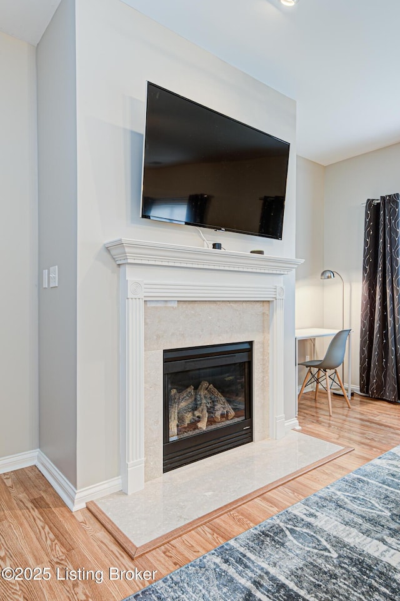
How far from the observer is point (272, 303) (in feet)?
9.35

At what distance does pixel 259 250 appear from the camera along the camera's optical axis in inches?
105

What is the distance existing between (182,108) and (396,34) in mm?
1489

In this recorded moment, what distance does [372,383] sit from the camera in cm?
404

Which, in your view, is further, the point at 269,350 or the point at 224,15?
the point at 269,350

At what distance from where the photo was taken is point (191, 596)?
53.2 inches

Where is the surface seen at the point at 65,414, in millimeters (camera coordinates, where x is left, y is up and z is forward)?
(754, -637, 2086)

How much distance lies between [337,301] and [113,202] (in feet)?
10.8

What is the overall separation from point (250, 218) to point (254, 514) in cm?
184

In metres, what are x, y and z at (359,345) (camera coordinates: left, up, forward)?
(-1.84, -0.52, 4.30)

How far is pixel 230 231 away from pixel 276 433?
5.03 feet

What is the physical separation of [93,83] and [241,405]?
227cm

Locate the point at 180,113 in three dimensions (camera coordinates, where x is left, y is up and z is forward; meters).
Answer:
(0.12, 1.11, 2.20)

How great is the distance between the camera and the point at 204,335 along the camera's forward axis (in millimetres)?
2463

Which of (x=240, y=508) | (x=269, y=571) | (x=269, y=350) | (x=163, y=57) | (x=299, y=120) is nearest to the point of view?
(x=269, y=571)

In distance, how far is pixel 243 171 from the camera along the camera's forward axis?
259 centimetres

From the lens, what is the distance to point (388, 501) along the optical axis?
201 cm

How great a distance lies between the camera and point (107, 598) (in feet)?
4.44

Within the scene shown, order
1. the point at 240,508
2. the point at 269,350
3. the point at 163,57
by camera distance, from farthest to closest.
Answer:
the point at 269,350 → the point at 163,57 → the point at 240,508

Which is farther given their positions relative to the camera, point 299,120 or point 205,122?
point 299,120

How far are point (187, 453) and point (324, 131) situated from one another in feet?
10.7

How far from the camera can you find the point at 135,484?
206 centimetres

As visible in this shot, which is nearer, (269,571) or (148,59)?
(269,571)
